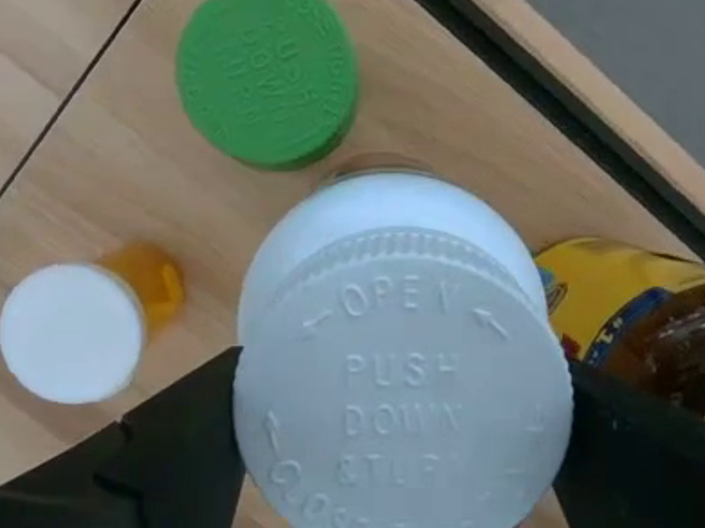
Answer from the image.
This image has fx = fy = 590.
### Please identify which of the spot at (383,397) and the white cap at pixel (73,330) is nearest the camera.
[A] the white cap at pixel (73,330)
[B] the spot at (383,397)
B

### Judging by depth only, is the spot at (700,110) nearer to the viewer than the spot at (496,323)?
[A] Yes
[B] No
B

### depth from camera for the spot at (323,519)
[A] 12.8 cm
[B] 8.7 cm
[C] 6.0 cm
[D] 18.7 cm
B

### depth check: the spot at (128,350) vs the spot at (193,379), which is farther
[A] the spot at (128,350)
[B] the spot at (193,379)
A

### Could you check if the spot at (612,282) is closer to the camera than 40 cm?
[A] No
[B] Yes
B

